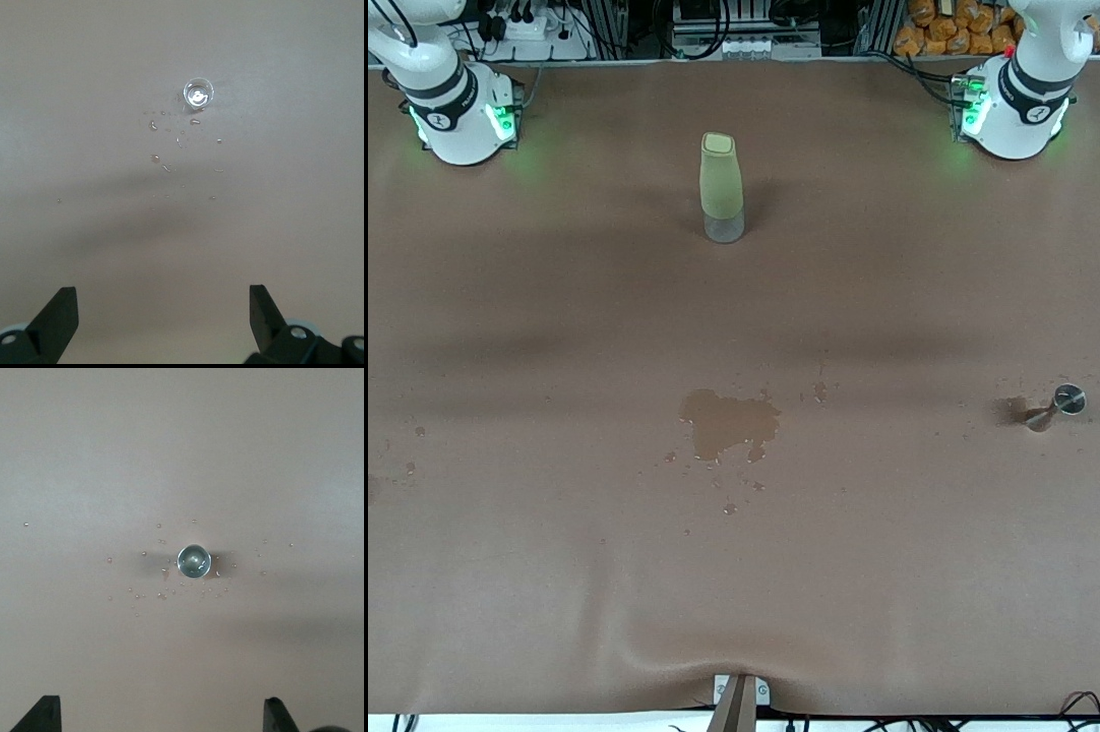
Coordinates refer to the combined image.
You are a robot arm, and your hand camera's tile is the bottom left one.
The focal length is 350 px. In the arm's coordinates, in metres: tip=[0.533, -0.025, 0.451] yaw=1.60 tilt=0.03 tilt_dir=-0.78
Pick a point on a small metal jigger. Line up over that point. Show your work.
Small metal jigger: at (193, 560)
Going straight down, the gripper lands at: (184, 591)
Error right in the picture: about 0.016 m
Error up in the picture: about 0.059 m
Picture right, in the arm's axes = (cos(yaw), sin(yaw)) = (cos(1.60), sin(1.60)) = (-0.029, 1.000)
Picture up, in the arm's axes = (-sin(yaw), cos(yaw)) = (-1.000, -0.029)
Move = error right * picture right + error up * picture up = 0.016 * (-0.029, 1.000) + 0.059 * (-1.000, -0.029) = (-0.059, 0.014) m
Target = tip + move = (0.533, -0.025) + (-0.059, 0.014) = (0.474, -0.011) m
Distance to move = sqrt((-0.059)^2 + 0.014^2) = 0.061 m
Lined up before moving (within 0.02 m)? 0.061 >= 0.02, so no
